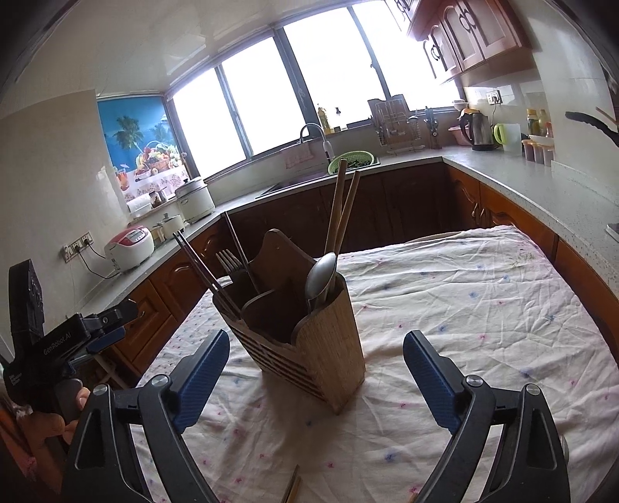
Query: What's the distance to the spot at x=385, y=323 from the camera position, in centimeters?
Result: 32.0 centimeters
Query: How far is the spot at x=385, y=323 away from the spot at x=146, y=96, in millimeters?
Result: 2730 millimeters
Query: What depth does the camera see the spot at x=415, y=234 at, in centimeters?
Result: 129.4 centimeters
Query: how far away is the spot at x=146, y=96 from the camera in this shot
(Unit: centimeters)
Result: 144.5 centimeters
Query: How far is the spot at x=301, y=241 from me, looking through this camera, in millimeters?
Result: 1497 millimeters
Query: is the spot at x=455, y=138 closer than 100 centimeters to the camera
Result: no
